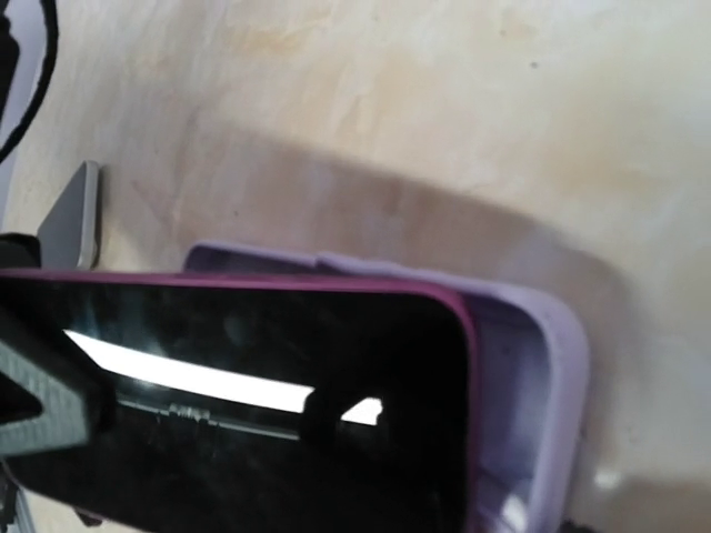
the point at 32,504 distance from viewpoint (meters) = 0.400
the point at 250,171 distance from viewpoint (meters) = 0.199
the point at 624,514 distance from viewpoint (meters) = 0.093
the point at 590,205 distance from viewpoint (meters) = 0.106
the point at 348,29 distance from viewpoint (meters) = 0.168
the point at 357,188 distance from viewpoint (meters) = 0.157
